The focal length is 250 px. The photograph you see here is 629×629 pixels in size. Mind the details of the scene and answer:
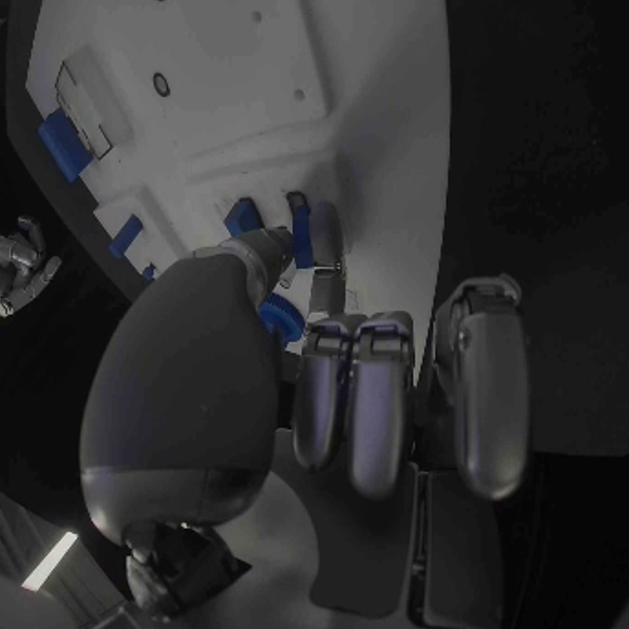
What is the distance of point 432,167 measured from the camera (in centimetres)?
9.7

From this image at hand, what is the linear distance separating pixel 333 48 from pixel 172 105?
0.303ft

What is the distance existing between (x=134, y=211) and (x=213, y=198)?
0.372 feet

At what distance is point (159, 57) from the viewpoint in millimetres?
83

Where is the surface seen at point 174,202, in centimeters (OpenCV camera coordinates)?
(-11.8, -7.6, 18.0)

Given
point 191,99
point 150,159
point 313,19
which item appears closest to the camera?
point 313,19

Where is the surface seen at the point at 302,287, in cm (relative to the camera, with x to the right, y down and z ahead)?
(-1.0, -1.7, 20.2)

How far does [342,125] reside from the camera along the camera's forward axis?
3.87 inches

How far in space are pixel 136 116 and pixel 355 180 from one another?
156 mm

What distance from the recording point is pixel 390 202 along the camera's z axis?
119 mm

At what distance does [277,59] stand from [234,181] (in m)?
0.067

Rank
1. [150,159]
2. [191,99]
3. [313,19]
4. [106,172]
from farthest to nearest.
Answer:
1. [106,172]
2. [150,159]
3. [191,99]
4. [313,19]

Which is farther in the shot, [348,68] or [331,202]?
[331,202]

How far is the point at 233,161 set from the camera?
0.434ft

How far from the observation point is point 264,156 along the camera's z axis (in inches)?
4.84

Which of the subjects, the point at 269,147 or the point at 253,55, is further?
the point at 269,147

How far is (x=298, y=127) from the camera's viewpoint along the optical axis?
0.345 feet

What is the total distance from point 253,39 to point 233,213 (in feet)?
0.262

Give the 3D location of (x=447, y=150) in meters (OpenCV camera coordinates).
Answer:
(0.058, -0.055, 0.090)

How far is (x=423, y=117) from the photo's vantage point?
0.275ft

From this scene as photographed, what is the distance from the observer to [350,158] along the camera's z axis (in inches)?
4.29

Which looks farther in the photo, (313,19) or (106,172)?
(106,172)

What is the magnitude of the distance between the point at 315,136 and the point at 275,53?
37 mm
